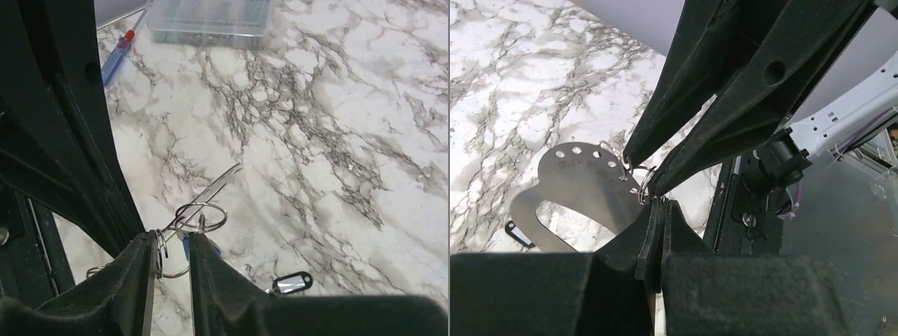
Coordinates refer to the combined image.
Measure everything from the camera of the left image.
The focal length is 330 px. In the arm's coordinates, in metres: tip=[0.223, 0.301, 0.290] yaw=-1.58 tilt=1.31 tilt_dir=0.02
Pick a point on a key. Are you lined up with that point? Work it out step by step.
Key: pixel (220, 181)
Going straight down, the gripper lands at: (208, 309)
Offset right in the picture ≈ 0.024 m
Offset up in the picture ≈ 0.170 m
Picture right, in the arm's axes = (cos(yaw), sin(yaw)) = (cos(-1.58), sin(-1.58)) = (-0.009, -1.000)
Picture up, in the arm's axes = (-sin(yaw), cos(yaw)) = (1.000, -0.009)
Move = offset right * picture right + offset up * picture up = 0.024 * (-0.009, -1.000) + 0.170 * (1.000, -0.009) = (0.170, -0.026) m
New position = tip + move = (0.223, 0.301) + (0.170, -0.026) = (0.393, 0.275) m
Distance to move = sqrt(0.170^2 + (-0.026)^2) = 0.172 m
Lined up (within 0.02 m)? 0.172 >= 0.02, so no
